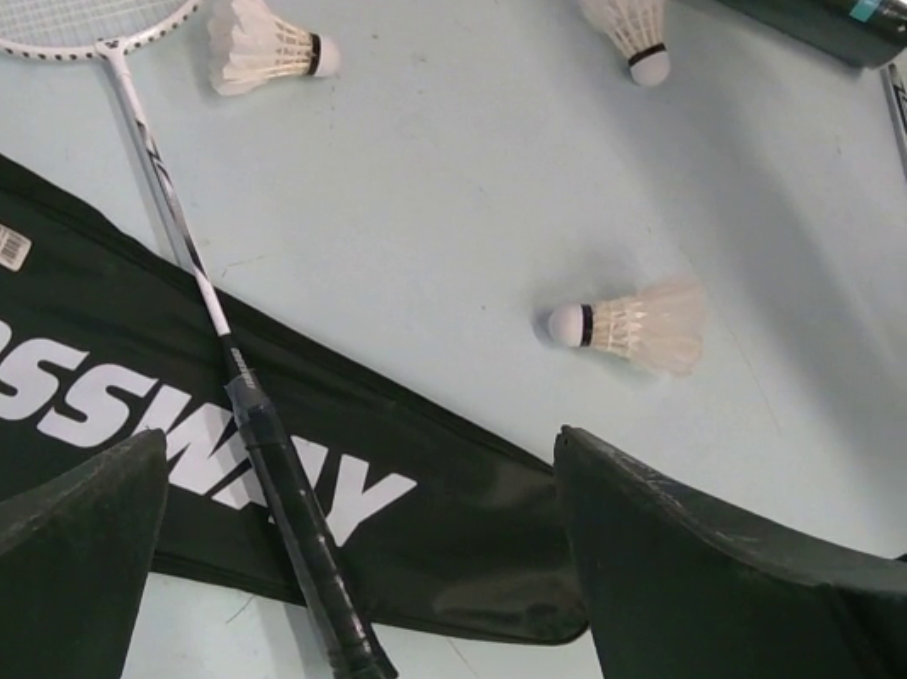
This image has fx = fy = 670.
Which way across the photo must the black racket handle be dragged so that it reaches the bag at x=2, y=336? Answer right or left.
Left

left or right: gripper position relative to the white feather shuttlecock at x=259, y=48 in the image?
Right

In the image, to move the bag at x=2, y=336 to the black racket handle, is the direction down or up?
Down

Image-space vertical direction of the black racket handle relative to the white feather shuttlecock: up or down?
Down

